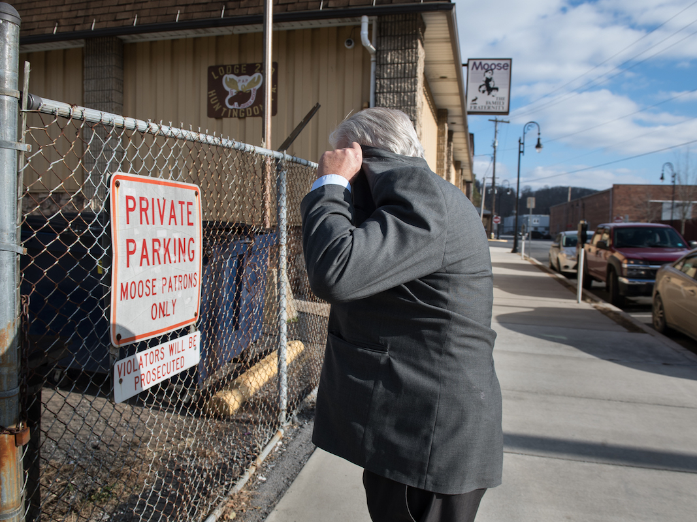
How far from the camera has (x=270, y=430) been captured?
3337 millimetres

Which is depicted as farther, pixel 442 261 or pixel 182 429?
pixel 182 429

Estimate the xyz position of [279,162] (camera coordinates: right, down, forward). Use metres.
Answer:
(-0.43, -0.62, 3.20)

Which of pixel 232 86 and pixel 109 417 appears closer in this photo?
pixel 109 417

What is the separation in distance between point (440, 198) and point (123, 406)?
3.31 meters

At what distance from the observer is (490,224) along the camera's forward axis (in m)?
57.1

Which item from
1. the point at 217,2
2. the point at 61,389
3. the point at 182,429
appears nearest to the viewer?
the point at 182,429

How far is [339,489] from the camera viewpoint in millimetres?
2873

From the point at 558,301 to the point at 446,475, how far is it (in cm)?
887

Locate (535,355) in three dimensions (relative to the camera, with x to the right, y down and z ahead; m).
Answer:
(2.08, 1.06, 5.73)

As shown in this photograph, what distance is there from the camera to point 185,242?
2.16 metres

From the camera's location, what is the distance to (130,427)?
354 cm

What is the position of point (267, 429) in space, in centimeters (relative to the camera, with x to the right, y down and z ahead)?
(-53, 110, 333)

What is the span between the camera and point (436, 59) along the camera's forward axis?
856cm

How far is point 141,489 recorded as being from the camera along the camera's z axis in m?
2.73

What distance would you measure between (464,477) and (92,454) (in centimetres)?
254

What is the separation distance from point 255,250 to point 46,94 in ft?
24.7

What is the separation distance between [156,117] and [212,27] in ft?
6.20

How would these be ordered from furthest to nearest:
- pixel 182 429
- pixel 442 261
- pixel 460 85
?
pixel 460 85 > pixel 182 429 > pixel 442 261

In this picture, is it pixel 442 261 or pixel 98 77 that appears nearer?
pixel 442 261

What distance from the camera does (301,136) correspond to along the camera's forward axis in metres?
7.97

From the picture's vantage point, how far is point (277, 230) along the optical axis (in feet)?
11.0

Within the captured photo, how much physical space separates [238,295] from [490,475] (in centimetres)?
262
